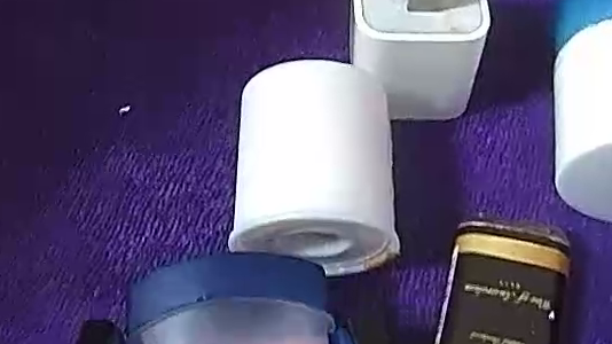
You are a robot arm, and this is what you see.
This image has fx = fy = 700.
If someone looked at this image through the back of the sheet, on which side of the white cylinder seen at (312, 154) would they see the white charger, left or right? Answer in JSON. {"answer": "left"}
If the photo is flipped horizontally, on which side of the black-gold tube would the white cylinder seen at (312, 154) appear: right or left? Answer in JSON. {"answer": "right"}
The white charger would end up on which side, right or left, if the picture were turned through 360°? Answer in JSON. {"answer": "right"}
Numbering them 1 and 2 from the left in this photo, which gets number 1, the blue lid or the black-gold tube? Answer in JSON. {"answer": "the blue lid"}
